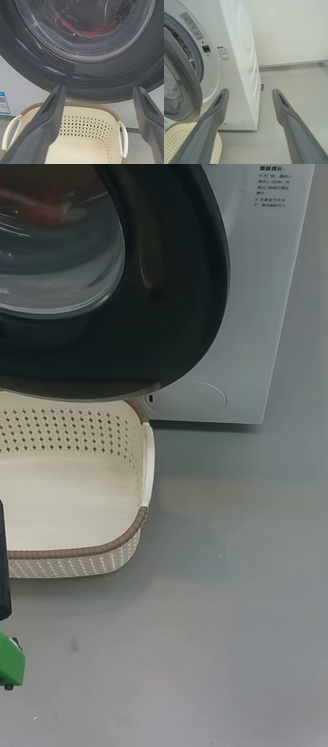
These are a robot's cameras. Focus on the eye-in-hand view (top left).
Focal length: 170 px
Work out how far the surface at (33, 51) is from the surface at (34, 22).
6.8 centimeters
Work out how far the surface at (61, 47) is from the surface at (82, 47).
5.2 centimeters
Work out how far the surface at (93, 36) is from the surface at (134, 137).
39.0 centimeters
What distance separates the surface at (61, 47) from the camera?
42.3 centimeters
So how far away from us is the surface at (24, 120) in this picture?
48.7 centimeters
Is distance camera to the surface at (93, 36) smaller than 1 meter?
yes
